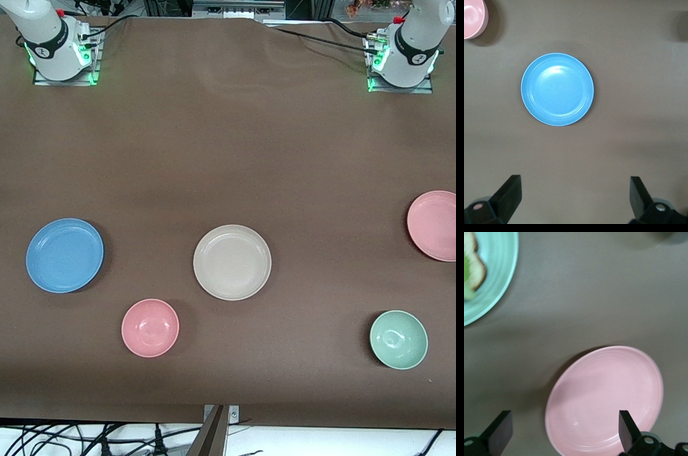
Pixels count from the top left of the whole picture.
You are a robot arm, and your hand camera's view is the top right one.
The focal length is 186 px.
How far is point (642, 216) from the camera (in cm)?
10.0
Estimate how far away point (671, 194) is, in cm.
59.0
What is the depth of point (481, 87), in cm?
52.7
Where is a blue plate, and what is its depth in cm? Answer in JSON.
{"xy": [557, 89], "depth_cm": 52.3}
